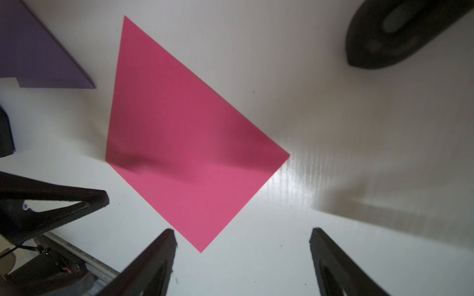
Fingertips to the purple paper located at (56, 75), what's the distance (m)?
About 0.201 m from the purple paper located at (56, 75).

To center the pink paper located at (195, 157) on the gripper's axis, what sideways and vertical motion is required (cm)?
The alignment correction needed for the pink paper located at (195, 157) in gripper coordinates is 3.6 cm to the left and 2.2 cm up.

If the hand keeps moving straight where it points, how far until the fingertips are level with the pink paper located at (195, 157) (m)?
0.049 m forward.

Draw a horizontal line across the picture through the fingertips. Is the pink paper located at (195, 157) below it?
No.

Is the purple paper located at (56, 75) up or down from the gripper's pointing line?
For pointing at the purple paper located at (56, 75), the required vertical shift in gripper coordinates is up.

